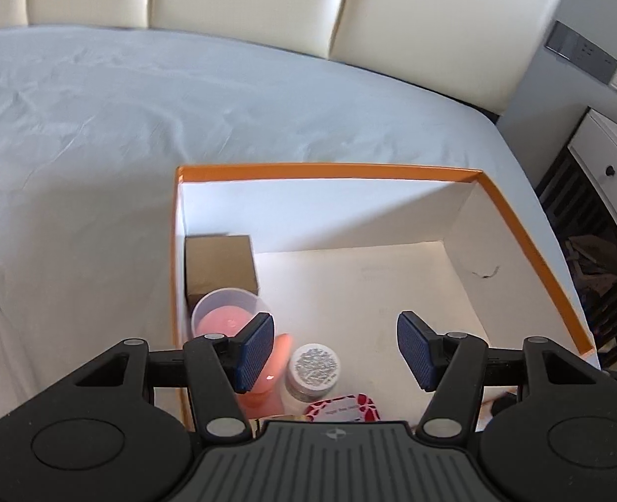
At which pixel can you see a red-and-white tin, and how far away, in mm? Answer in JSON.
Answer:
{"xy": [346, 407], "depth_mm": 270}

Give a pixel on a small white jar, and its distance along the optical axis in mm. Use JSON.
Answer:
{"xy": [314, 367], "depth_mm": 275}

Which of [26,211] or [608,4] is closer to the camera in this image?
[26,211]

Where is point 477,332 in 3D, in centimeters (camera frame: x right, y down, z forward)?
(17.8, 8.9, 35.8)

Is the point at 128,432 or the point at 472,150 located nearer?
the point at 128,432

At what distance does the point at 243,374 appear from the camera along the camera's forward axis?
0.352ft

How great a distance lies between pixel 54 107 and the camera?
1.595 feet

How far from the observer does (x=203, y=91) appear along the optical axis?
22.87 inches

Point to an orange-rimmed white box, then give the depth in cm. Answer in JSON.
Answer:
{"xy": [527, 243], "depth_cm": 29.9}

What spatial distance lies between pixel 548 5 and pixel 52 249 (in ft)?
3.277

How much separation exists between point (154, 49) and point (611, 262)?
4.679 feet

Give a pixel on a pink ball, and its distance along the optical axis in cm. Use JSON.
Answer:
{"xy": [225, 318], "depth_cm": 26.9}

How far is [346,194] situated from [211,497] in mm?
304

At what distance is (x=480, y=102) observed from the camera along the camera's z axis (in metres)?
0.785

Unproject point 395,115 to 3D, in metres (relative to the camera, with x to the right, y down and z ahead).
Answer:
(0.163, -0.258, 0.655)

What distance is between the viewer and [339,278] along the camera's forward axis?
1.226 feet

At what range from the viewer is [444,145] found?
0.615 meters

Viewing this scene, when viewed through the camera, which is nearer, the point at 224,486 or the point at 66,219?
the point at 224,486

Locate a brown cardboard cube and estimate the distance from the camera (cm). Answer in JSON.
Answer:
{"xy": [220, 266], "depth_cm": 30.3}

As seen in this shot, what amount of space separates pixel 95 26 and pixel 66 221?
73.9cm

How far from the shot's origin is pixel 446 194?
36.4cm

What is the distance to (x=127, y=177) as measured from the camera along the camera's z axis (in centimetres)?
41.3

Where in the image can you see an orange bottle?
(270, 377)
